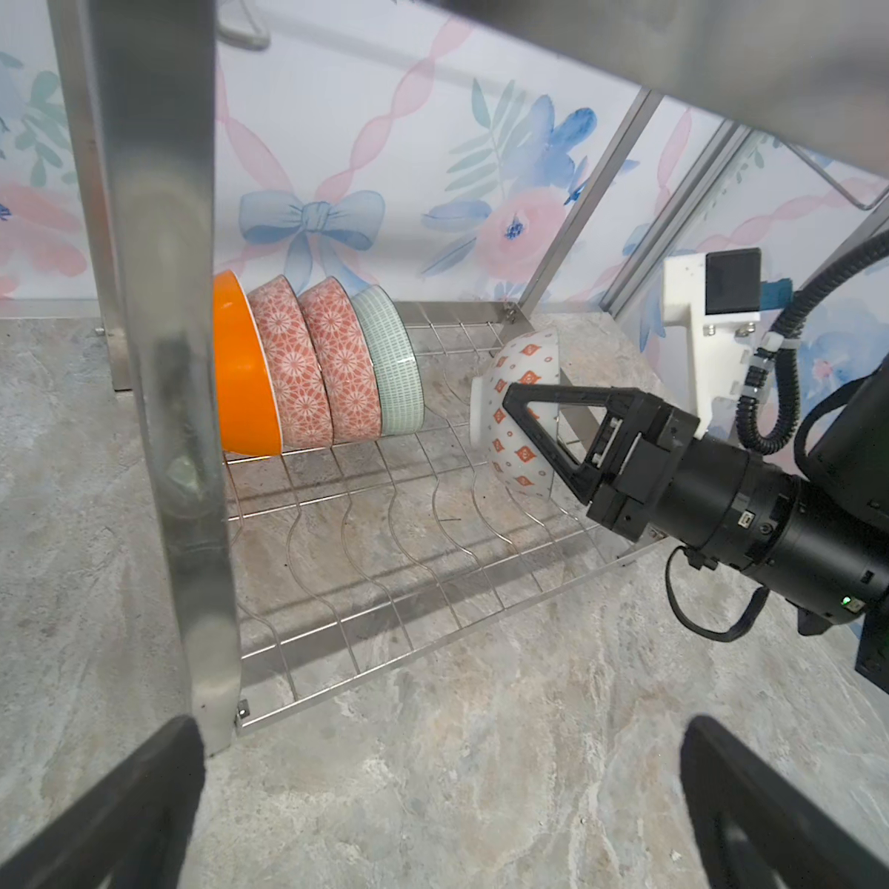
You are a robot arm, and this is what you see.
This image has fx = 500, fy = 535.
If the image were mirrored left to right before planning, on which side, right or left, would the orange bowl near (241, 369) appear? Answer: right
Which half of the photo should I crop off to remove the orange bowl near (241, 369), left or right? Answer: left
